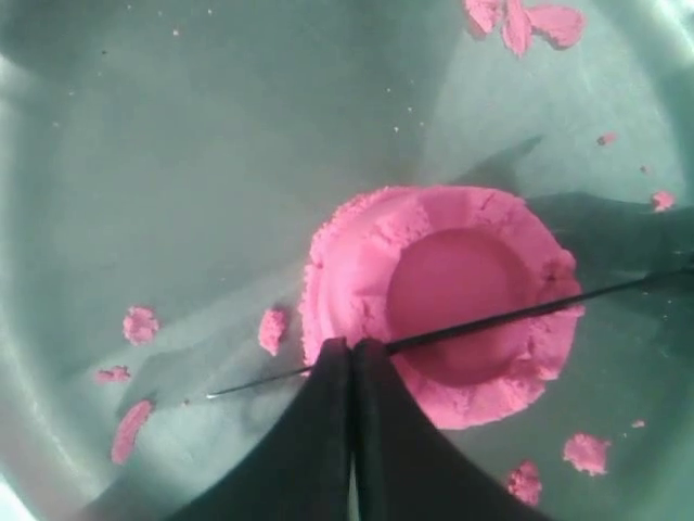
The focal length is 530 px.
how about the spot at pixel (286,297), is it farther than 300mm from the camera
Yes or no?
no
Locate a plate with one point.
(163,163)
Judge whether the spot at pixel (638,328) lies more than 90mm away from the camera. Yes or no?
yes
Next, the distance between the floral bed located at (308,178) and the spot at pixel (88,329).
I can't answer that: there isn't a floral bed in the photo.
